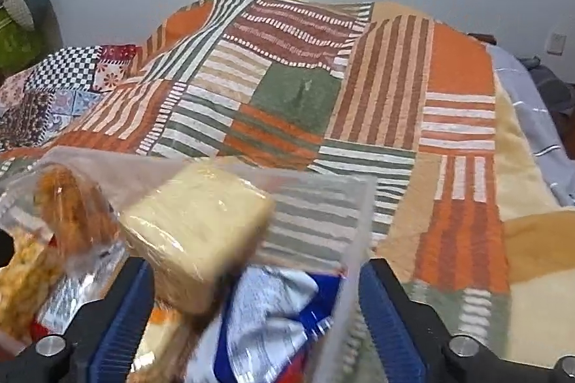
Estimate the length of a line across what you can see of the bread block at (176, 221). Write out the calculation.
Real size ≈ 6.2 cm
Opposite edges: (142, 198), (239, 265)
Size in the image = √((239 - 142)² + (265 - 198)²) = 118 px
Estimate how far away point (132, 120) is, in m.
0.524
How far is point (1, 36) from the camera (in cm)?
133.8
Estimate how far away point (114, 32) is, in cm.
160.0
